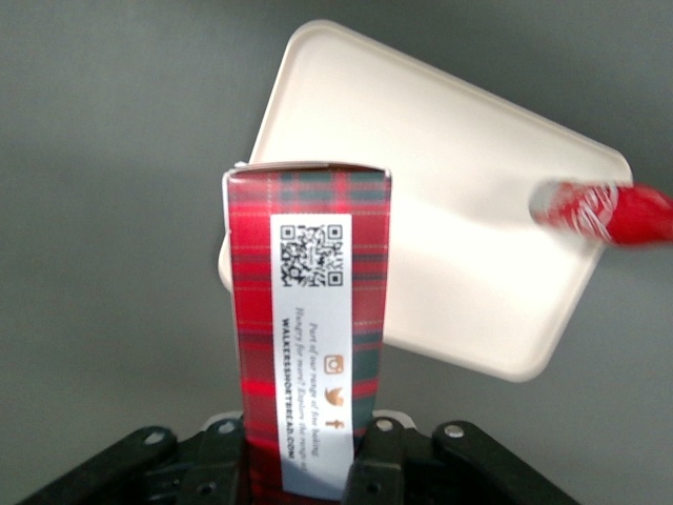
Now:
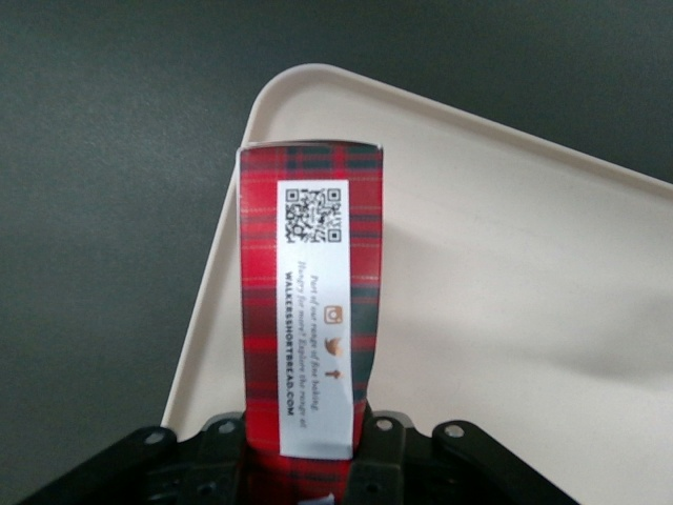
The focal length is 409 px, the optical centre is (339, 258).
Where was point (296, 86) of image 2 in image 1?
[310, 35]
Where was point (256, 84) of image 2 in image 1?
[287, 32]
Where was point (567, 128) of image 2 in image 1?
[470, 72]
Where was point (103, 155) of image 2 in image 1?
[201, 68]
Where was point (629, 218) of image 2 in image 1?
[500, 131]
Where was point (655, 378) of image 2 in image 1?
[502, 226]
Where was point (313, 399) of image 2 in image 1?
moved
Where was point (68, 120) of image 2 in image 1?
[182, 46]
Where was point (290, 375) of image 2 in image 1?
moved
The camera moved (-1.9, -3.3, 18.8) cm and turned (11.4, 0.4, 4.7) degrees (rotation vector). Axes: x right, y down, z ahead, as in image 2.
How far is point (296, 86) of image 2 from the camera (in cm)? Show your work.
Match in image 1: (310, 35)
Lens distortion: small
Corrected for the turn = (310, 35) rotated by (-11.4, -0.4, -4.7) degrees = (296, 134)
Disparity in y = 134 - 86 = 48 px
Pixels from centre = 134 - 258 = -124 px
Depth = (focal length × move down - pixels from centre × move ahead) / disparity = (409 × (-3.3) - (-124) × 18.8) / 48 = (-1349.7 - (-2331.2)) / 48 = 981.5 / 48 = 20.4 cm
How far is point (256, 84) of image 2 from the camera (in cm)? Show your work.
Match in image 1: (287, 32)
Lens distortion: small
Corrected for the turn = (287, 32) rotated by (-11.4, -0.4, -4.7) degrees = (275, 133)
Disparity in y = 133 - 84 = 49 px
Pixels from centre = 133 - 258 = -125 px
Depth = (focal length × move down - pixels from centre × move ahead) / disparity = (409 × (-3.3) - (-125) × 18.8) / 49 = (-1349.7 - (-2350)) / 49 = 1000.3 / 49 = 20.4 cm
